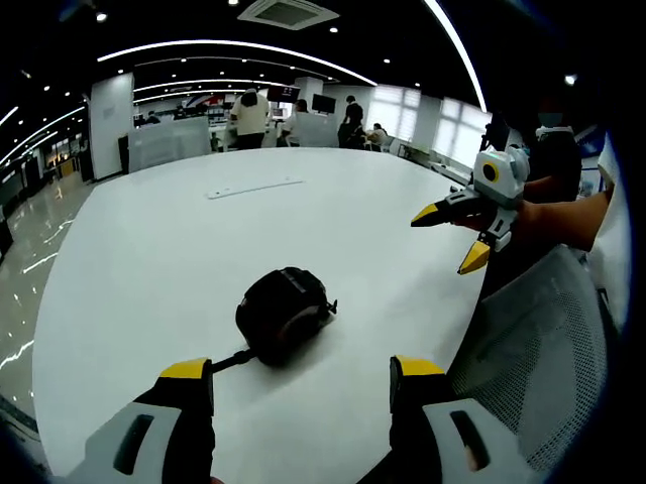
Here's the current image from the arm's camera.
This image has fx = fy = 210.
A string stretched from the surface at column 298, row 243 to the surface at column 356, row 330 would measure one hundred seventy-eight millimetres.
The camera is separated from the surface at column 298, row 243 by three hundred fifty-eight millimetres.
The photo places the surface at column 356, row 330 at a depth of two hundred thirty-six millimetres.
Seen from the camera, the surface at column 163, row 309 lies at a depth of two hundred twenty millimetres.
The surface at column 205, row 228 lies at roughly three hundred sixty-eight millimetres from the camera.
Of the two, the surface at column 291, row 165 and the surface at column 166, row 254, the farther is the surface at column 291, row 165.
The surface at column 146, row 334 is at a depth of one hundred eighty-seven millimetres.
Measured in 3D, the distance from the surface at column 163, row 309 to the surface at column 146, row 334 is forty-two millimetres.
